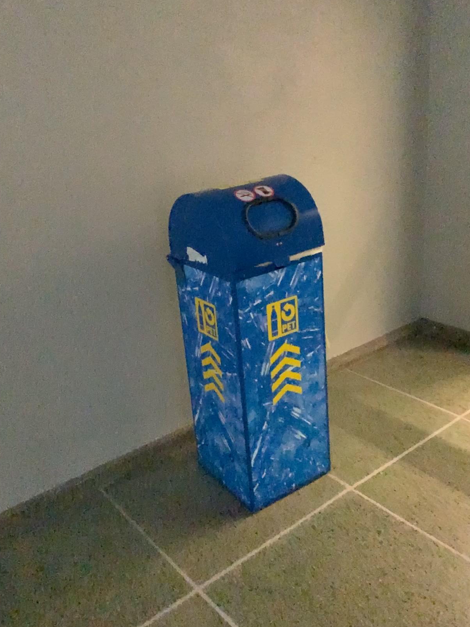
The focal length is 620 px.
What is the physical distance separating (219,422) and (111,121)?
1084 mm

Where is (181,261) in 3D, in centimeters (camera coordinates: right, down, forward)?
(-18, -17, 204)

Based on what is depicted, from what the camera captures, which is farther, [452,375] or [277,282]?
[452,375]

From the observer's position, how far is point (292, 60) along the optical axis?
246 centimetres

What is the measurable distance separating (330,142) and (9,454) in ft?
5.92

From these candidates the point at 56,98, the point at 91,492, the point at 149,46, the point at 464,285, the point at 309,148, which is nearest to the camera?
the point at 56,98

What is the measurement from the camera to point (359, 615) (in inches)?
68.9

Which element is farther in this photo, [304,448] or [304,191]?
[304,448]

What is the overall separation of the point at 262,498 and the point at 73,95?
1.49 metres

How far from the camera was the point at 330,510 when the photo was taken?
7.05ft

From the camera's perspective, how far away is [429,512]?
210 centimetres

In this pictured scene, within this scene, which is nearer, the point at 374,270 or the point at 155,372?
the point at 155,372

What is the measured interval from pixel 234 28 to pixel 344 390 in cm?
162

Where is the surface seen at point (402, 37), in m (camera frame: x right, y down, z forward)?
(0.78, -1.28, 2.83)

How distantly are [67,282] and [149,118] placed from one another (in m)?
0.63

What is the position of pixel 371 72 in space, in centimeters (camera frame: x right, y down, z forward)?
(61, -108, 276)

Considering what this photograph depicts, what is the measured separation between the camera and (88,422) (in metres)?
2.31

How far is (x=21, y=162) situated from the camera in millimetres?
1907

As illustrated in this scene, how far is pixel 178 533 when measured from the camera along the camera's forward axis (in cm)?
211

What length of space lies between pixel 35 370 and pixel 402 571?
1.33m

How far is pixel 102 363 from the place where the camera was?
228 cm

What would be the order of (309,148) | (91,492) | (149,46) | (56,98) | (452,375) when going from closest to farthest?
1. (56,98)
2. (149,46)
3. (91,492)
4. (309,148)
5. (452,375)

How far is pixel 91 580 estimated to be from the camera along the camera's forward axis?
76.4 inches
